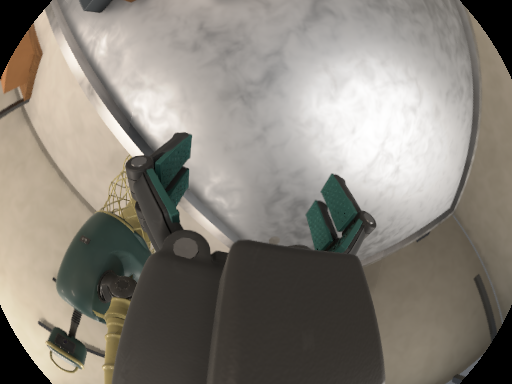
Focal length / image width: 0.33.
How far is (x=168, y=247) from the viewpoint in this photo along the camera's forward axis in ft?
0.149

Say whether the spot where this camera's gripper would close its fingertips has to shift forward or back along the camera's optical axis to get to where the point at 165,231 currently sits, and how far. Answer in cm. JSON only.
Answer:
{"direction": "back", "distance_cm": 8.0}

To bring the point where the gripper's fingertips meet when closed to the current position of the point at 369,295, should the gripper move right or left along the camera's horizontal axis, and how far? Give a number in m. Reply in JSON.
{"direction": "right", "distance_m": 0.023}

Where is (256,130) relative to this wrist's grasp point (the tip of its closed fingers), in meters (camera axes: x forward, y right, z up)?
(0.247, 0.000, 0.136)

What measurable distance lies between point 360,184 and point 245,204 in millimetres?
386

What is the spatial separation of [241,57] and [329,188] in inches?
12.89

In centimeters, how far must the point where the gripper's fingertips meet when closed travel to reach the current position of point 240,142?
29.1

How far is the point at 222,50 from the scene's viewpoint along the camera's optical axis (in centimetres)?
26.1

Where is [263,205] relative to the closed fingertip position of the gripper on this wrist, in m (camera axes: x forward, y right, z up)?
(0.399, 0.023, -0.053)

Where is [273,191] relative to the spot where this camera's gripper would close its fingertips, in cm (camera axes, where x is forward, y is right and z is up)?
(36.3, 5.1, -0.9)

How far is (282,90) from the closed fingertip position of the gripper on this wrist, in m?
0.288

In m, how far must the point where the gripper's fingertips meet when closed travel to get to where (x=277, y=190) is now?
0.366

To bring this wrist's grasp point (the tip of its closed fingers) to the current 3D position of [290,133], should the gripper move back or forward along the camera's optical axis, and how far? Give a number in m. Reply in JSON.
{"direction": "forward", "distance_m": 0.251}

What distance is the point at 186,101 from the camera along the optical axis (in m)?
0.330

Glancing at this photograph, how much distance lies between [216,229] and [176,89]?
438mm

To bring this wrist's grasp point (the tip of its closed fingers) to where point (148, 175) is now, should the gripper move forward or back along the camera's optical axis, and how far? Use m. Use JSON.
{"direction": "back", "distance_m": 0.067}

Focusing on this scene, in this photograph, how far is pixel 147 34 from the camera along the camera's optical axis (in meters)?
0.206

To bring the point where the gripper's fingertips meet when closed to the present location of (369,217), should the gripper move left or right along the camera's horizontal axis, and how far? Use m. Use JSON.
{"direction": "right", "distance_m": 0.073}

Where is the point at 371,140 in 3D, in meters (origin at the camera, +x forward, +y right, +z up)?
(0.385, 0.327, 0.146)

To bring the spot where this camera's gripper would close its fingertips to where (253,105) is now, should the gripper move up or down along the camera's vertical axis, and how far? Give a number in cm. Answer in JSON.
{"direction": "up", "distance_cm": 18.4}
